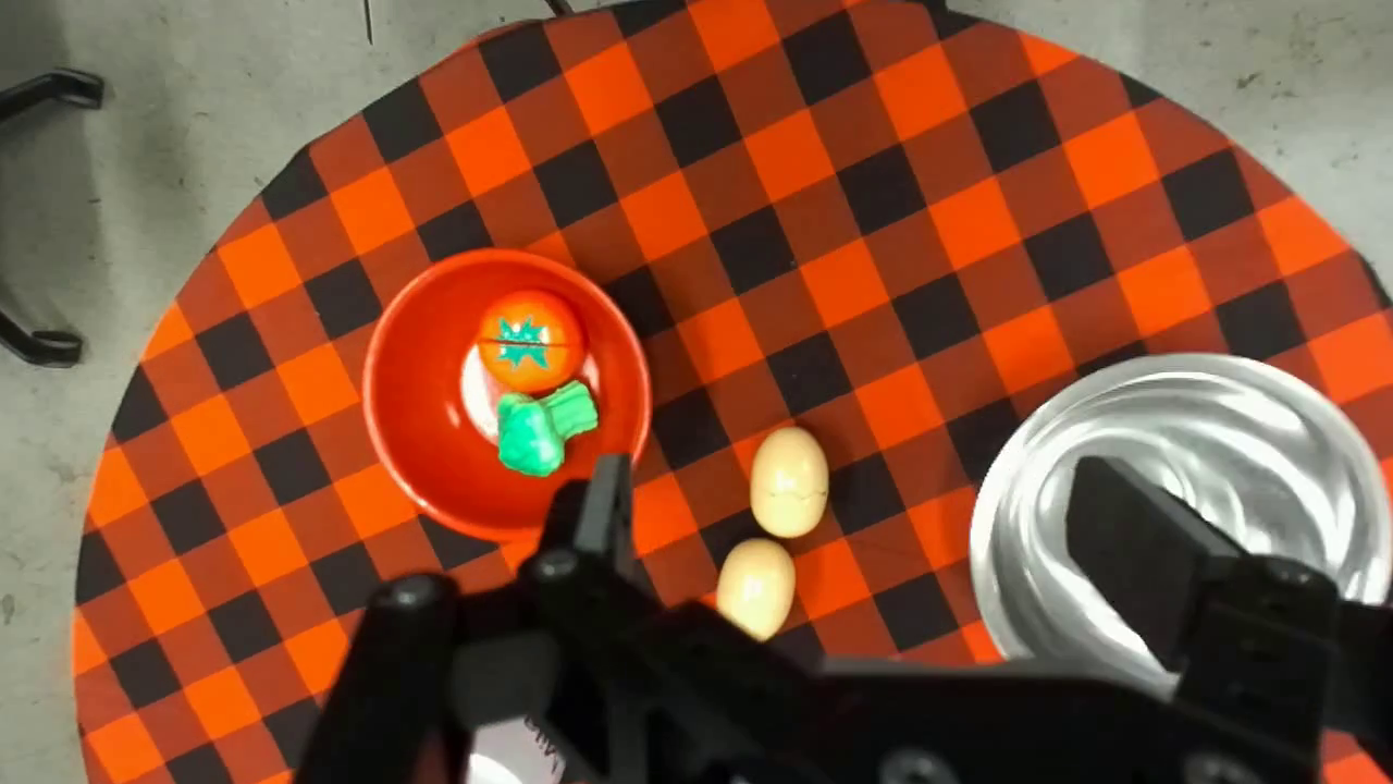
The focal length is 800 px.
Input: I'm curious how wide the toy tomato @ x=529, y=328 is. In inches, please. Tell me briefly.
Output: About 2 inches, judging by the image.
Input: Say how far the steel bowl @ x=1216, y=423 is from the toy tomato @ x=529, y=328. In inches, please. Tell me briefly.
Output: About 14 inches.
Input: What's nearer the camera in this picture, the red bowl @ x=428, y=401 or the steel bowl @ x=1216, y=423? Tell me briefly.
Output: Looks like the steel bowl.
